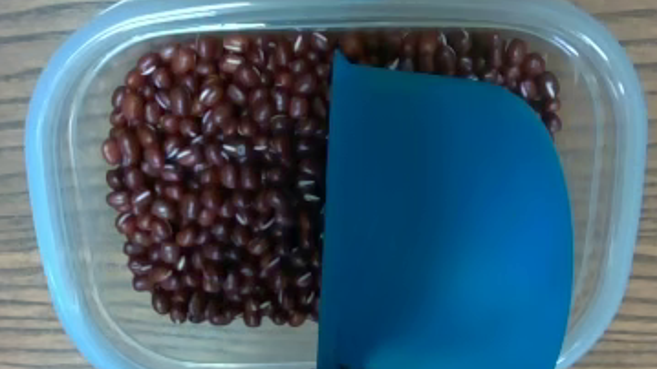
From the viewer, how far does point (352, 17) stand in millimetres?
147

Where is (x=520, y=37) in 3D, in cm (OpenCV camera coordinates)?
(5.4, -4.1, 16.7)

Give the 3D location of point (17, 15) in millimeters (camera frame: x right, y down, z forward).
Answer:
(-109, -59, 208)

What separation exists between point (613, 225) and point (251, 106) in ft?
0.348

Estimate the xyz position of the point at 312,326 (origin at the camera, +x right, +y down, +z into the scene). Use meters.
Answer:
(-0.005, 0.047, 0.194)

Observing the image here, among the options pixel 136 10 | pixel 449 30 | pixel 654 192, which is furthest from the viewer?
pixel 654 192

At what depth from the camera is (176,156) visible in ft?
0.565

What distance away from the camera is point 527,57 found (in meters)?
0.169

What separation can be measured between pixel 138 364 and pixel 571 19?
0.149 m

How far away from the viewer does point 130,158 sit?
0.563 feet

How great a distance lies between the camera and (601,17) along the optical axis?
21.4 cm

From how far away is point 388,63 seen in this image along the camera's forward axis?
168mm

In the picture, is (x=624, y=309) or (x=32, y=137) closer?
(x=32, y=137)

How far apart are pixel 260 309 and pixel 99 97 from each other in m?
0.079

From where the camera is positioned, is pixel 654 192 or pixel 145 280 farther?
pixel 654 192

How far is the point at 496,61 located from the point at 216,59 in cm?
8.0

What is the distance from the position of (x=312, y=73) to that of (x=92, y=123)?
2.41 inches

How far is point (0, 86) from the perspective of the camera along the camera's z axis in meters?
0.215

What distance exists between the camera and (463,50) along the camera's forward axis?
6.56 inches

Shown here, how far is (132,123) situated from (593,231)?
0.137 metres

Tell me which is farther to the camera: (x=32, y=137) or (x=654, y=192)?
(x=654, y=192)

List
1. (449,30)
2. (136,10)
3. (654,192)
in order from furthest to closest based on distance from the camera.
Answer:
(654,192) > (449,30) > (136,10)

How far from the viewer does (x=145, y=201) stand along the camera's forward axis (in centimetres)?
17.3
